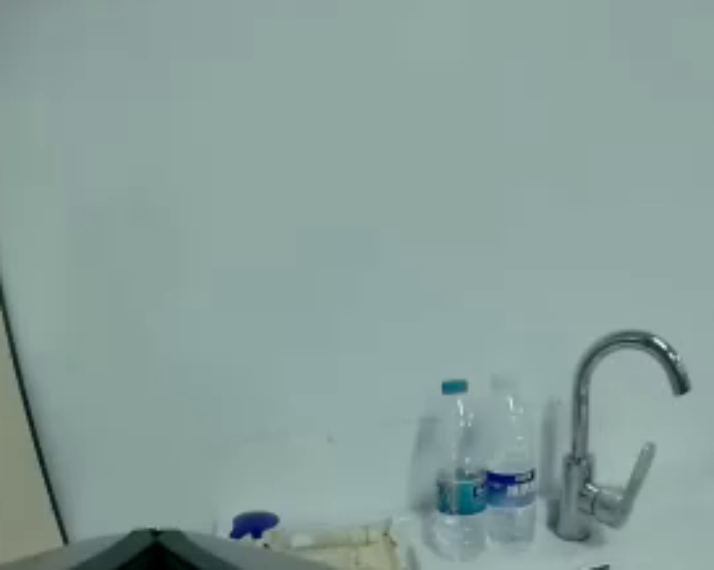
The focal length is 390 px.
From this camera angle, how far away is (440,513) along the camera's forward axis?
0.486 meters

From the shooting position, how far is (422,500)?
0.556 meters

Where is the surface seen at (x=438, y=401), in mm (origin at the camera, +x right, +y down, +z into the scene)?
(119, 159, 580)

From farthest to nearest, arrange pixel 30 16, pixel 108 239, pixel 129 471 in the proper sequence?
pixel 30 16, pixel 108 239, pixel 129 471

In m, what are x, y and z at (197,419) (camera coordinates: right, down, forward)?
(-0.232, 0.207, 0.549)

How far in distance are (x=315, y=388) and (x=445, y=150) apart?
40.1 cm

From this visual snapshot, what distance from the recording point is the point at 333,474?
1.811ft

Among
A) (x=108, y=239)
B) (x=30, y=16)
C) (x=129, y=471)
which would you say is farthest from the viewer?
(x=30, y=16)

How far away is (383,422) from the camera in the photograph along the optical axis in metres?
0.570

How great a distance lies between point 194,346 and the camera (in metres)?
0.566

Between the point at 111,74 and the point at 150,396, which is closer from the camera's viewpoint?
the point at 150,396

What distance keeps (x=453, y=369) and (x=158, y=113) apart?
0.634 metres

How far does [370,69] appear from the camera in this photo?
2.129 feet

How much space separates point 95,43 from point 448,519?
1033 mm

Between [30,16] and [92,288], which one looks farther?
[30,16]

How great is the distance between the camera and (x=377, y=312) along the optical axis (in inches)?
23.30

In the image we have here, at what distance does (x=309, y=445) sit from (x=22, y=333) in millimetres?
566

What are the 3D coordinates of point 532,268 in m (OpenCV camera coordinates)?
(0.254, -0.027, 0.615)

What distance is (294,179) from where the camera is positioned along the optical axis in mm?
615

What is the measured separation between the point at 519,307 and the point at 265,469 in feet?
1.424

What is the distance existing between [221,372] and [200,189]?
0.979 feet

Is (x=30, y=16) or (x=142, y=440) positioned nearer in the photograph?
(x=142, y=440)

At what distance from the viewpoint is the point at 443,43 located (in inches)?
26.06
